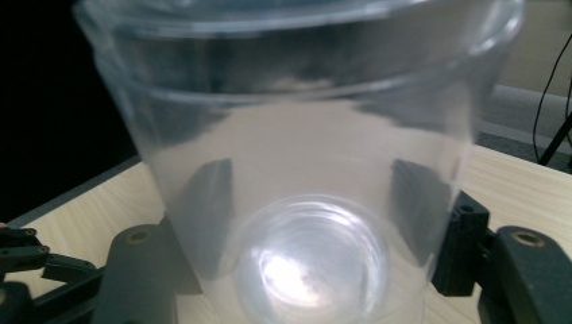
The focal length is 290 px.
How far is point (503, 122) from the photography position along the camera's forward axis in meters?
1.440

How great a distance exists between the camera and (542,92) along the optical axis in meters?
1.254

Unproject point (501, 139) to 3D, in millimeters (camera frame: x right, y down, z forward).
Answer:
(1062, -108, 1433)

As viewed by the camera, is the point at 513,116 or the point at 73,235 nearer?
the point at 73,235

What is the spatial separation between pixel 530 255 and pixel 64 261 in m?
0.313

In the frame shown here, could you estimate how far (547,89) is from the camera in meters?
1.232

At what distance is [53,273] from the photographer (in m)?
0.248

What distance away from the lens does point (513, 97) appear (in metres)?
1.360

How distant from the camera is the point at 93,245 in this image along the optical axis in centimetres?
34.9

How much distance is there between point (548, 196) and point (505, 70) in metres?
1.333

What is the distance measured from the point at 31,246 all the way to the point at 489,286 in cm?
32.3

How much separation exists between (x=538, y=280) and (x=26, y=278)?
433 mm

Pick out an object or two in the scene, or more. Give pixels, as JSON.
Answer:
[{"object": "clear cup", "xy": [297, 168]}]

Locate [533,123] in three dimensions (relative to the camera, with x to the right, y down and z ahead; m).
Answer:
(1.133, -0.174, 1.329)

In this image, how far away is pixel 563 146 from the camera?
48.34 inches

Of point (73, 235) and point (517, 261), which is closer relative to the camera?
point (517, 261)

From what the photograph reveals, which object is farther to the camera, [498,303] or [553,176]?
[553,176]

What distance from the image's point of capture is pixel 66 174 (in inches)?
27.39
